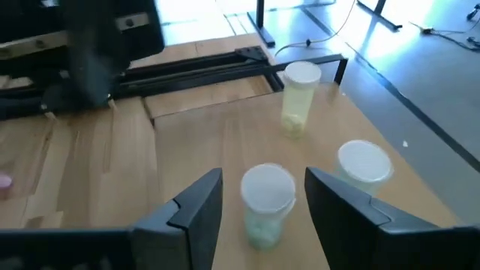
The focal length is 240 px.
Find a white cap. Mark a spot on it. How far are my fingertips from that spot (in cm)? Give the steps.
Where the fingertips would meet: pixel (269, 177), depth ≈ 10.9 cm
White cap: pixel (364, 160), depth ≈ 12.8 cm
Forward = object depth − fingertip depth = 12.8 − 10.9 = 1.9 cm
Right of the fingertips ≈ 5.2 cm
Down from the fingertips ≈ -0.5 cm
Straight-line distance = √(forward² + right² + down²) = √(1.9² + 5.2² + (-0.5)²) = 5.6 cm
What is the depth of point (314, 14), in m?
2.677
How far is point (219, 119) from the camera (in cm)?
23.4
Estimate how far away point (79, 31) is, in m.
0.163
